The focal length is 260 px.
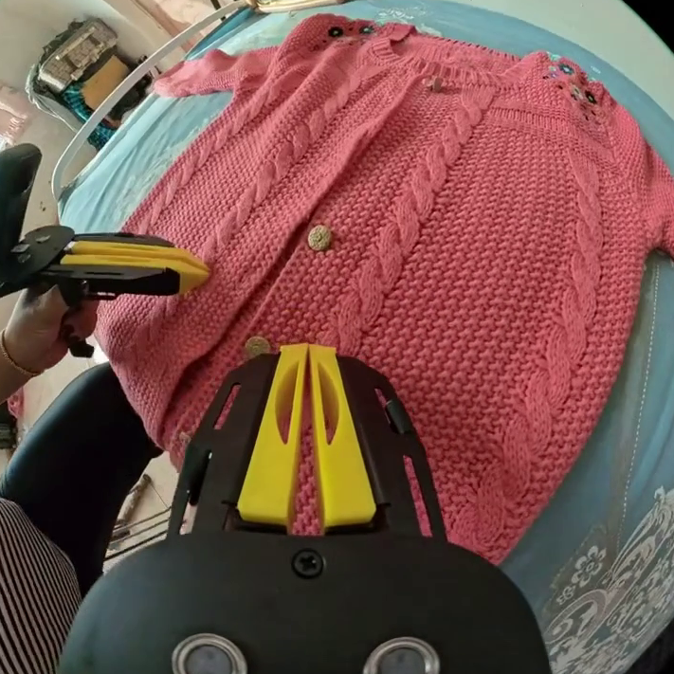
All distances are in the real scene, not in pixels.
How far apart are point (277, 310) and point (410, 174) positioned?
127mm

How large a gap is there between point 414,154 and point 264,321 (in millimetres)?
158

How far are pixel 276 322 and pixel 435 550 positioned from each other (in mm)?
141

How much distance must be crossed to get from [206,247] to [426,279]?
15.4 centimetres

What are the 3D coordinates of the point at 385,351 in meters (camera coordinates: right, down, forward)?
(0.027, 0.008, 0.148)

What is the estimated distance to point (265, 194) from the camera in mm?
174

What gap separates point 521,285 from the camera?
13.9 centimetres

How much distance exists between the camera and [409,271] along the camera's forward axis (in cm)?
15.0

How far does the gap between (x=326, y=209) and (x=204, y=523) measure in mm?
174

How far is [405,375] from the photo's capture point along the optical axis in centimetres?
14.4

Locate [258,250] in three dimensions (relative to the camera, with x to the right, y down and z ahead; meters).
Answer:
(-0.051, -0.058, 0.166)

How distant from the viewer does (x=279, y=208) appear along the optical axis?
170 millimetres

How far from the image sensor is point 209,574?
0.04 metres

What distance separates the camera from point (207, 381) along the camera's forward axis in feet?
0.53

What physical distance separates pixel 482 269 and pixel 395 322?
6.3 centimetres

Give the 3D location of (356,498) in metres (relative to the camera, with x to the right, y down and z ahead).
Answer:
(0.006, 0.042, 0.061)

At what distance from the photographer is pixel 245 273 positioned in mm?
166

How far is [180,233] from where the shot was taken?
0.19 meters
